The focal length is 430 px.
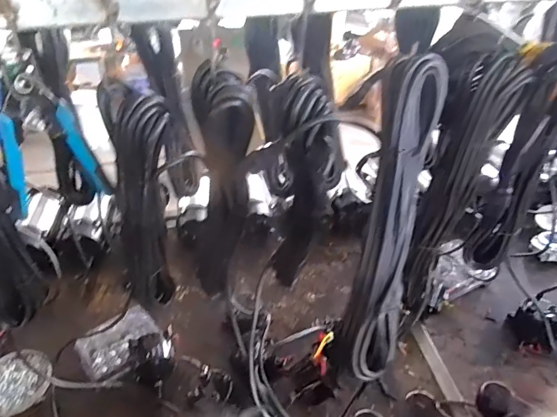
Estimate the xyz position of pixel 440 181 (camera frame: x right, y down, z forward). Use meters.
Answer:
(0.210, -0.035, 0.556)

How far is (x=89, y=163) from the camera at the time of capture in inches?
19.43

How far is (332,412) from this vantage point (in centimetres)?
83.7

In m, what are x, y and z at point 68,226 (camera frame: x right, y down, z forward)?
(-0.566, 0.048, 1.155)

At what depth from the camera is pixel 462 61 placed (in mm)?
494

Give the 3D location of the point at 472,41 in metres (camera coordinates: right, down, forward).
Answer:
(0.218, -0.188, 0.479)

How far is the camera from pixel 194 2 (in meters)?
0.440

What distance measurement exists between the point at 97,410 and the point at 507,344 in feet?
3.015

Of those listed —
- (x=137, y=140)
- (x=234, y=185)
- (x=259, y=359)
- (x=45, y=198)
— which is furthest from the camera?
(x=45, y=198)

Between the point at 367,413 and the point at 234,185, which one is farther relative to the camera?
the point at 367,413

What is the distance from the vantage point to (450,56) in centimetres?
50.1

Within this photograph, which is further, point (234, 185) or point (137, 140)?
point (234, 185)

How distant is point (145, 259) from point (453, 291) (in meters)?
0.813

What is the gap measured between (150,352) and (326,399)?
366mm

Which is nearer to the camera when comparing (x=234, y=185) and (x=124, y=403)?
(x=234, y=185)

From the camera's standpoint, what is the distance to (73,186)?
863 millimetres

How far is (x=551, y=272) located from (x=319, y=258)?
0.642m

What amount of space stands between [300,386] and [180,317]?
0.354 meters

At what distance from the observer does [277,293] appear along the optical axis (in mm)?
1082

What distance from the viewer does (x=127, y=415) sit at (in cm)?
83.5

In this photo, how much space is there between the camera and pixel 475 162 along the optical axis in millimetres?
538

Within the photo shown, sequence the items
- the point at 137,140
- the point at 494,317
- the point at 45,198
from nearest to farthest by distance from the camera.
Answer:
the point at 137,140
the point at 494,317
the point at 45,198

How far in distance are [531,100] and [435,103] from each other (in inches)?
5.79
